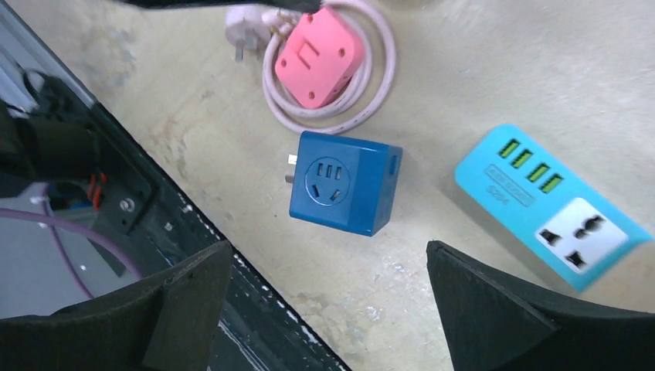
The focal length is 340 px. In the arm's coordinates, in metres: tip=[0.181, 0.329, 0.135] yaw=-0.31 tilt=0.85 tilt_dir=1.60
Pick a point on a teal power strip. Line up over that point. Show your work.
Teal power strip: at (562, 219)
Spot straight below the gripper: (367, 229)
Offset right in the image ≈ 0.111 m
Offset up in the image ≈ 0.007 m
Image right, in the arm's axes = (cos(yaw), sin(yaw)) = (cos(-0.31), sin(-0.31)) = (0.952, -0.305)
Image up, in the arm's axes = (-sin(yaw), cos(yaw)) = (0.305, 0.952)
Move = offset right × image right + offset up × image up = 0.111 × (0.952, -0.305) + 0.007 × (0.305, 0.952) = (0.108, -0.027) m
New position = tip + move = (0.181, 0.329) + (0.108, -0.027) = (0.289, 0.302) m
Length of the move = √(0.108² + (-0.027)²) = 0.111 m
Lined up to begin with (within 0.02 m)? 0.111 ≥ 0.02, so no
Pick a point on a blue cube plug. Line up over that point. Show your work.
Blue cube plug: at (347, 166)
Spot straight below the gripper: (367, 229)
Offset right in the image ≈ -0.012 m
Offset up in the image ≈ 0.039 m
Image right, in the arm's axes = (cos(yaw), sin(yaw)) = (cos(-0.31), sin(-0.31)) = (0.952, -0.305)
Image up, in the arm's axes = (-sin(yaw), cos(yaw)) = (0.305, 0.952)
Move = offset right × image right + offset up × image up = -0.012 × (0.952, -0.305) + 0.039 × (0.305, 0.952) = (0.000, 0.041) m
New position = tip + move = (0.181, 0.329) + (0.000, 0.041) = (0.181, 0.370) m
Length of the move = √(0.000² + 0.041²) = 0.041 m
Lined up to begin with (within 0.02 m)? 0.041 ≥ 0.02, so no
